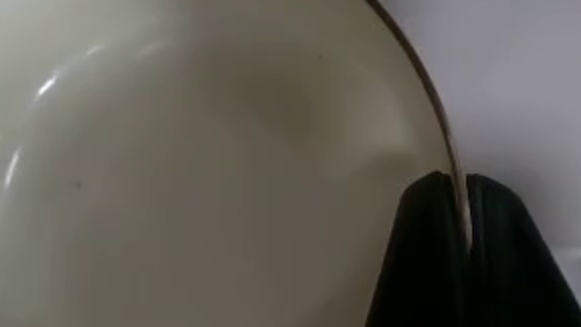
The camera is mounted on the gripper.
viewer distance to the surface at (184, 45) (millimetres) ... 182
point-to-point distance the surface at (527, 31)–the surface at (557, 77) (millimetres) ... 17
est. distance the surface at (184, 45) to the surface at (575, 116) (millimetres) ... 104
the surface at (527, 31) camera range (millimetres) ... 181
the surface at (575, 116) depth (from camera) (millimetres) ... 170
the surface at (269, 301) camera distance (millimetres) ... 173
